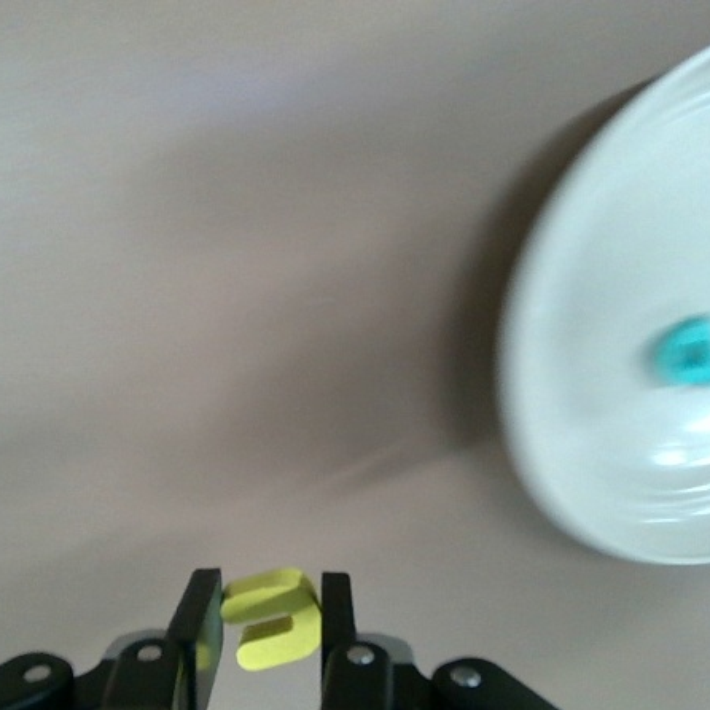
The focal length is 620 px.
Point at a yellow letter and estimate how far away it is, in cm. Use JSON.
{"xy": [273, 620], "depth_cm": 14.5}
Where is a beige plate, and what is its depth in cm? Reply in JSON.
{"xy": [596, 304], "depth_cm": 22.4}
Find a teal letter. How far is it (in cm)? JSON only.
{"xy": [686, 349], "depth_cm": 23.1}
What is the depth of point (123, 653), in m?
0.118
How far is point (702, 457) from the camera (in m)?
0.255
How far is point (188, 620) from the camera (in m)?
0.133
